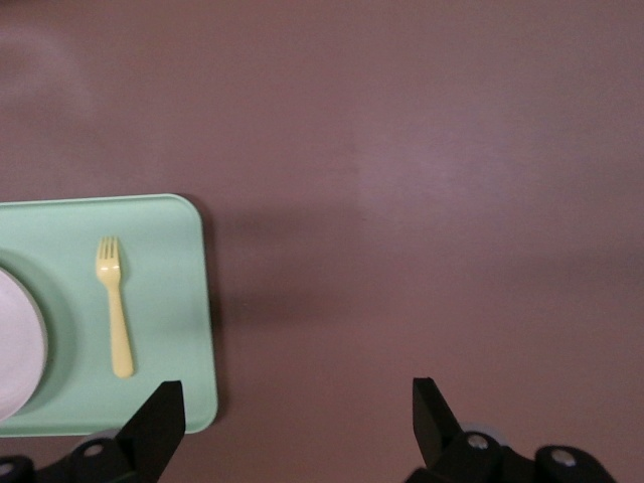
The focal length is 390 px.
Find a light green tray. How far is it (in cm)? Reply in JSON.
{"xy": [47, 236], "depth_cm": 41.9}
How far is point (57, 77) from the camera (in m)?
0.402
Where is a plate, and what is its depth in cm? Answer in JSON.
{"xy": [23, 334], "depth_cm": 42.9}
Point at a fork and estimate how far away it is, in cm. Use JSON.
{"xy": [108, 267], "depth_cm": 41.6}
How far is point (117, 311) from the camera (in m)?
0.425
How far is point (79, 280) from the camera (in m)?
0.424
